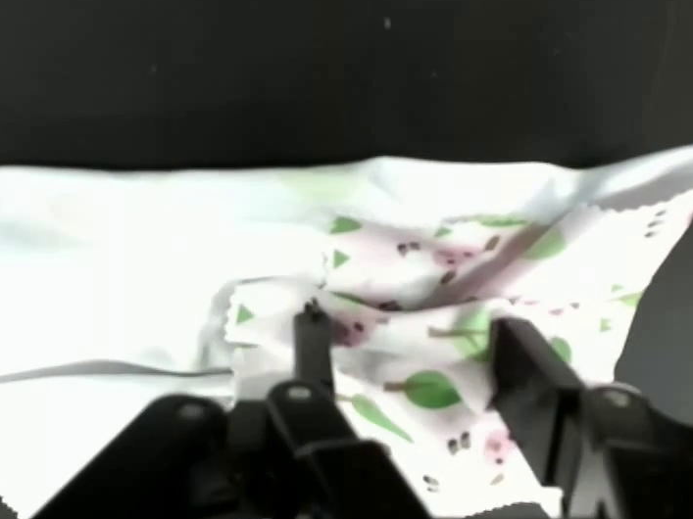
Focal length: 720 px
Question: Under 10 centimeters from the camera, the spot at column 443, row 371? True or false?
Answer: False.

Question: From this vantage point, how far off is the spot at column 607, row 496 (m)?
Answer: Roughly 0.098 meters from the viewpoint.

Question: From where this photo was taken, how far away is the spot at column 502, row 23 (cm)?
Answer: Looks like 16.1 centimeters.

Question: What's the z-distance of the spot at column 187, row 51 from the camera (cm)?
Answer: 14.9 centimeters from the camera.

